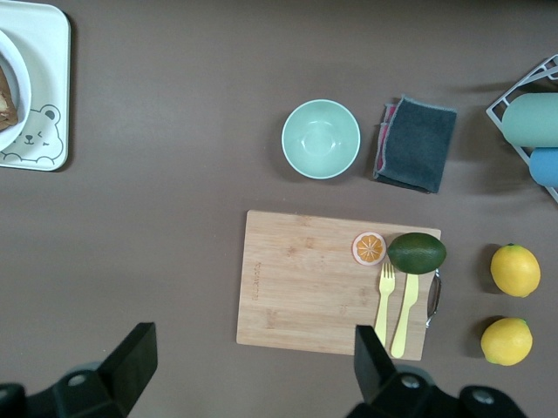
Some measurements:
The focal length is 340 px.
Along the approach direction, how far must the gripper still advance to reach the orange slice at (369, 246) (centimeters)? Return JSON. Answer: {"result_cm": 40}
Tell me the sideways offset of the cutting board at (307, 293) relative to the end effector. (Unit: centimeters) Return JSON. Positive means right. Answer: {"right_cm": 6}
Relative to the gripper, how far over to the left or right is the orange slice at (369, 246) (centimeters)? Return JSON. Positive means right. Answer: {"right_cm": 16}
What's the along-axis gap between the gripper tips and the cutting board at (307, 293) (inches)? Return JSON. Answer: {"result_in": 16}
